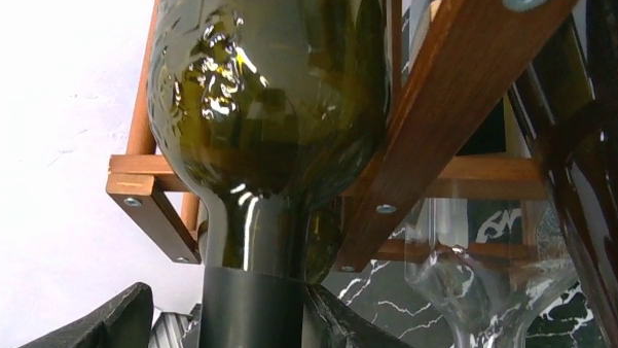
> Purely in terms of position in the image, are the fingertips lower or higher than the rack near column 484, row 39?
Lower
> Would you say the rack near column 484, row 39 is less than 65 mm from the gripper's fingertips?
No
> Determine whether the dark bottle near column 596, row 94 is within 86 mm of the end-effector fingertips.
No
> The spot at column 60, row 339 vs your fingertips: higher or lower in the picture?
Lower
